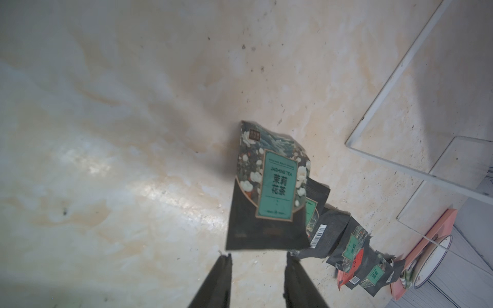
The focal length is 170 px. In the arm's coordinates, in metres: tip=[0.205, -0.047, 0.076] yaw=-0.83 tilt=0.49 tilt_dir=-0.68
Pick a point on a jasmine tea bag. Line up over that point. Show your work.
Jasmine tea bag: pixel (269, 191)
Spot straight below the gripper: (217, 198)
Error right in the picture ~ 0.027 m
Error up in the picture ~ 0.020 m
Picture right, in the arm's axes = (cos(yaw), sin(yaw)) = (cos(-0.83), sin(-0.83)) = (0.675, -0.738)
Picture up, in the arm's axes = (-sin(yaw), cos(yaw)) = (0.738, 0.675)
Move = error right * picture right + error up * picture up = 0.027 * (0.675, -0.738) + 0.020 * (0.738, 0.675) = (0.033, -0.006) m
New position = tip + move = (0.205, -0.047) + (0.033, -0.006) = (0.238, -0.053) m
Distance to move = sqrt(0.033**2 + (-0.006)**2) = 0.034 m
Lined up before the move (within 0.02 m)? 0.034 >= 0.02, so no
